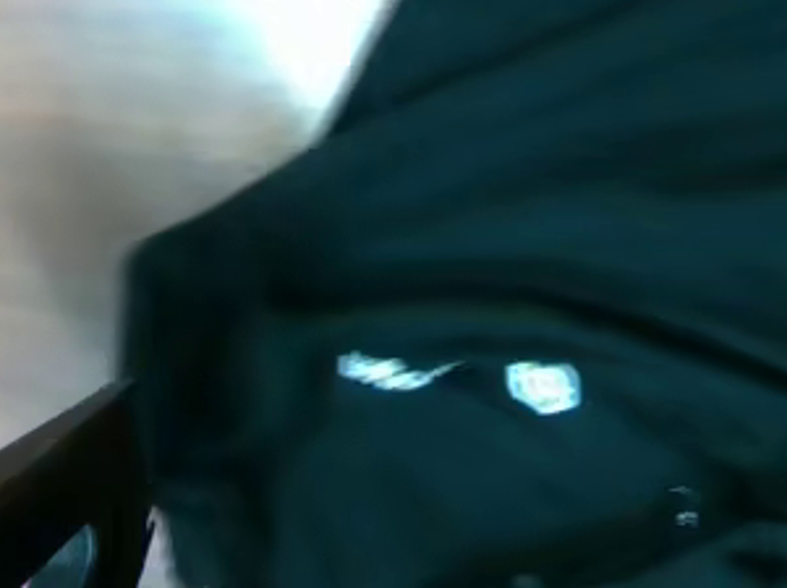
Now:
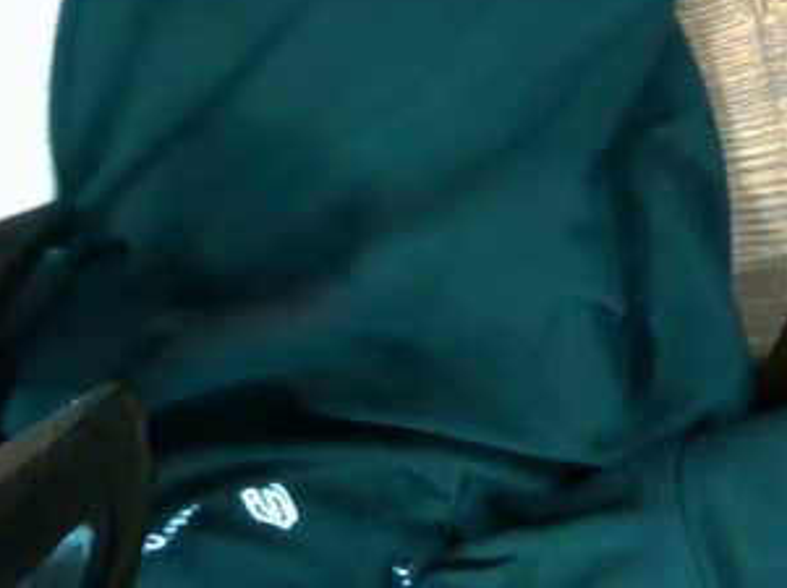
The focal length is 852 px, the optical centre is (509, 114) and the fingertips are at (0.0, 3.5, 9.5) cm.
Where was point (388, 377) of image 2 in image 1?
[753, 303]
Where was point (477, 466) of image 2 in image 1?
out of view
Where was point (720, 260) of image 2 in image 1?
out of view
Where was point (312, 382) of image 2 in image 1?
[661, 285]
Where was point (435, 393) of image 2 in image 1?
out of view
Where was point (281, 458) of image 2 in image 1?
[588, 346]
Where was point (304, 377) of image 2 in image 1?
[654, 278]
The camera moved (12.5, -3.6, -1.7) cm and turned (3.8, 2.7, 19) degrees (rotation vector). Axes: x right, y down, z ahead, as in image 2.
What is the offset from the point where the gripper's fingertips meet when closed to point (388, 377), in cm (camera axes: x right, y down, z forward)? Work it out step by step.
Match in image 1: (753, 303)
Lens distortion: small
With the camera's turn undone = (753, 303) rotated by (-3.8, -2.7, -19) degrees = (771, 275)
Parallax in x = 771 - 388 = 383 px
Pixels from centre = 771 - 509 = 262 px
Depth = (focal length × move right - pixels from centre × move ahead) / parallax = (852 × 12.5 - 262 × (-1.7)) / 383 = (10650 - (-445.4)) / 383 = 11095.4 / 383 = 29.0 cm
Right of the camera = (x - centre x) × depth / focal length = (388 - 509) × 29.0 / 852 = -4.1 cm
Down from the camera = (y - centre y) × depth / focal length = (377 - 114) × 29.0 / 852 = 9.0 cm
From the fingertips = (right, down, depth) - fingertips = (-4.1, 9.0, 29.0) - (0.0, 3.5, 9.5) = (-4.1, 5.5, 19.5) cm
Is that point where the fingertips would close? no
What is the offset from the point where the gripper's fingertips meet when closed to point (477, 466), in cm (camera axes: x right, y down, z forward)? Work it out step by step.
Match in image 1: out of view, so can't triangulate
Depth by eye ≈ 27.7 cm
Right of the camera = (x - centre x) × depth / focal length = (477 - 509) × 27.7 / 852 = -1.0 cm
Down from the camera = (y - centre y) × depth / focal length = (466 - 114) × 27.7 / 852 = 11.4 cm
From the fingertips = (right, down, depth) - fingertips = (-1.0, 11.4, 27.7) - (0.0, 3.5, 9.5) = (-1.0, 7.9, 18.2) cm
Is that point where the fingertips would close? no
